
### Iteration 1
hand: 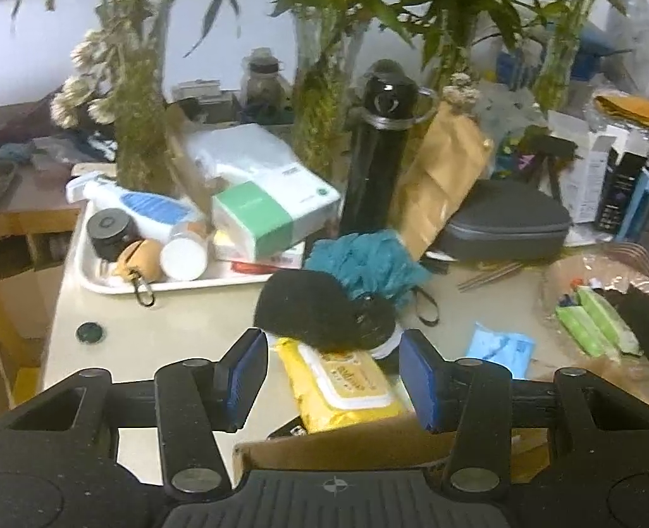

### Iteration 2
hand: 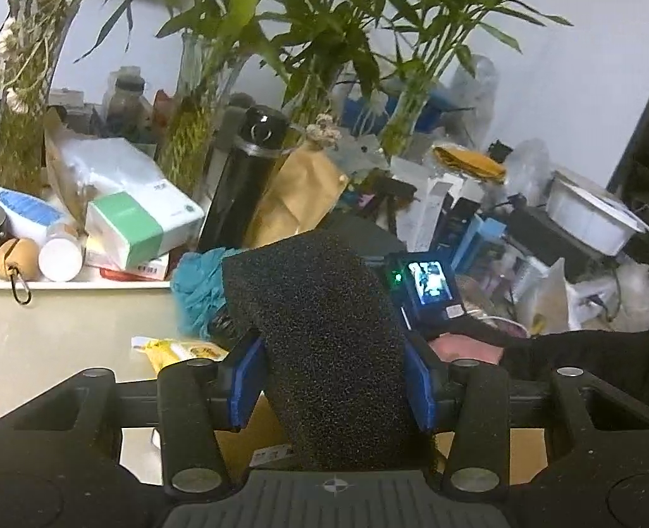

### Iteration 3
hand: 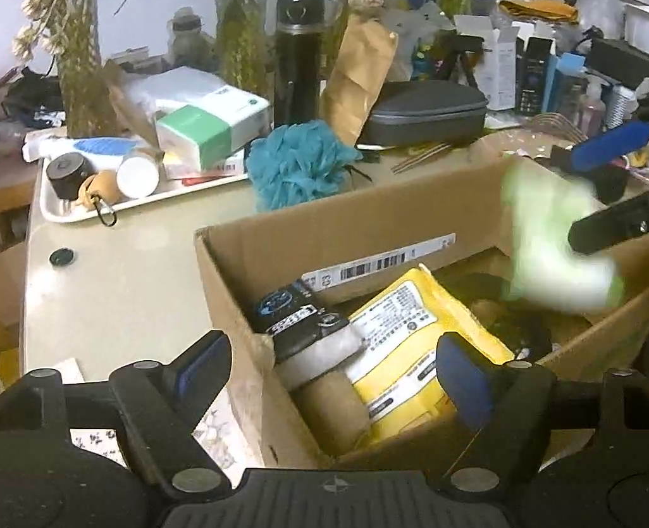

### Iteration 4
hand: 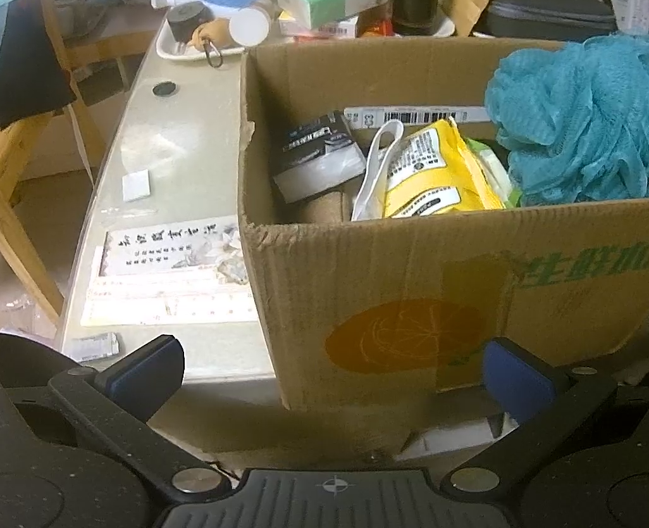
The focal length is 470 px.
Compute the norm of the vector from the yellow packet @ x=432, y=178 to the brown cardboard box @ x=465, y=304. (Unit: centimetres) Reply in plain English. My estimate is 7.0 cm.
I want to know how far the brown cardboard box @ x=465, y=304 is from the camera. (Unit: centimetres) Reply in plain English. 21.2 cm from the camera.
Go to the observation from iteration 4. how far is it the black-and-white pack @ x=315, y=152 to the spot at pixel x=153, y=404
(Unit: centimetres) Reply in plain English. Close to 16.6 cm.
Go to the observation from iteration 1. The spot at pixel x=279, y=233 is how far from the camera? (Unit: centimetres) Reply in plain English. Estimated at 52.8 cm.
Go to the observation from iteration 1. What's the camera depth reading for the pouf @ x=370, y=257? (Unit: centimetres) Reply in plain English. It's 47.0 cm away.
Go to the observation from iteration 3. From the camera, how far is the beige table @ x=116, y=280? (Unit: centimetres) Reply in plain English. I'd say 45.9 cm.
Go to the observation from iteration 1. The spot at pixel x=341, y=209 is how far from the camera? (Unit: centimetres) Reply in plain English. 59.1 cm.
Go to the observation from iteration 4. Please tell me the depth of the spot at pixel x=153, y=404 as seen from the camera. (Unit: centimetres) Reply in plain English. Close to 11.4 cm.
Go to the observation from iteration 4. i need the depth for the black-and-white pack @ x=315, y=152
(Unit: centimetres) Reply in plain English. About 24.4 cm.
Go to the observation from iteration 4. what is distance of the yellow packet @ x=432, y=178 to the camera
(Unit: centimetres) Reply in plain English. The depth is 23.9 cm.
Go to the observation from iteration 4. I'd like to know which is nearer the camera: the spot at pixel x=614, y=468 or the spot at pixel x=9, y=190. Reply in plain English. That's the spot at pixel x=614, y=468.
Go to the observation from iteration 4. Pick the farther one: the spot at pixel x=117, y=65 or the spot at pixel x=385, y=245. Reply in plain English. The spot at pixel x=117, y=65 sits farther back.
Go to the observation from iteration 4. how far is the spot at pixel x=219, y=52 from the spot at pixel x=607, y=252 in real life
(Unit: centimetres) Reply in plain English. Around 51.7 cm.
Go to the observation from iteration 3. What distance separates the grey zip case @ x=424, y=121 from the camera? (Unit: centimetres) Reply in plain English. Roughly 63.8 cm.
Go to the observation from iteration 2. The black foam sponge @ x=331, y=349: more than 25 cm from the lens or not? no
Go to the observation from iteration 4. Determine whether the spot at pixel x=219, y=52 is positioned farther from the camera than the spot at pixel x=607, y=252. yes
